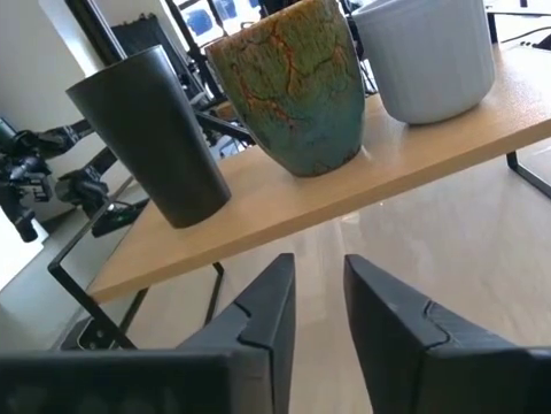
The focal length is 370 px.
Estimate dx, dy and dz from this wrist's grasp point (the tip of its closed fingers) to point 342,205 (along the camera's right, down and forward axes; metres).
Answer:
(0.028, -0.020, 0.134)

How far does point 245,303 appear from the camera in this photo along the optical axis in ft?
0.240

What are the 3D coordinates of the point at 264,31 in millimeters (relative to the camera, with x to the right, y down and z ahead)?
(-6, -109, 232)

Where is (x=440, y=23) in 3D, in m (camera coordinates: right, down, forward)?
(0.107, -0.119, 0.235)

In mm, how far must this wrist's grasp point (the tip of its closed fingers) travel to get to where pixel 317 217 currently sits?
139

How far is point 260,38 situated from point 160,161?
0.394 feet

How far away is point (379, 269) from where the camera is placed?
0.091m

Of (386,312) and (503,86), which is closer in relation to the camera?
(386,312)

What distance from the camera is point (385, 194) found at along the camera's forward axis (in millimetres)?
238

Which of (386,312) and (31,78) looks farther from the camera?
(31,78)

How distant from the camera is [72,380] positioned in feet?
0.112

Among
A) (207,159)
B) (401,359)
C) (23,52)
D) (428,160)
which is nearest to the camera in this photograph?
(401,359)

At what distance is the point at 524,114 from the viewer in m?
0.229

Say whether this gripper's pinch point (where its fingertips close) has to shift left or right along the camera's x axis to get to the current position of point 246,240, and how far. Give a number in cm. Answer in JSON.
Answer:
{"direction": "left", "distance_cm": 3.6}

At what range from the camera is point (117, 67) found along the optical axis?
0.256m

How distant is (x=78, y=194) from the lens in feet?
2.794

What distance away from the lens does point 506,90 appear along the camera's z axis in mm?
267

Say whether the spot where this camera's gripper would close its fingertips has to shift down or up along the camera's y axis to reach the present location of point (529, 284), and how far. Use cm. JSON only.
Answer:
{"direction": "down", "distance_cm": 4.7}

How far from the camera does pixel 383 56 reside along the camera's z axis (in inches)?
10.28

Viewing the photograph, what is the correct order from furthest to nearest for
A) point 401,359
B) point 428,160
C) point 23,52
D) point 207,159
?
point 23,52 → point 207,159 → point 428,160 → point 401,359

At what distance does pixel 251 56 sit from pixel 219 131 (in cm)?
57.9

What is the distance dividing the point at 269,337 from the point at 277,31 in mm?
216

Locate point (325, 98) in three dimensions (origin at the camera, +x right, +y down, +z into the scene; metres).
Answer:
(0.034, -0.074, 0.252)

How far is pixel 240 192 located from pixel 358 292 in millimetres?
243

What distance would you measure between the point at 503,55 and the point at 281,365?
1.249ft

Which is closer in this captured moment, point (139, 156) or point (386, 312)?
point (386, 312)

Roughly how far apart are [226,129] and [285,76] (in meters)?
0.571
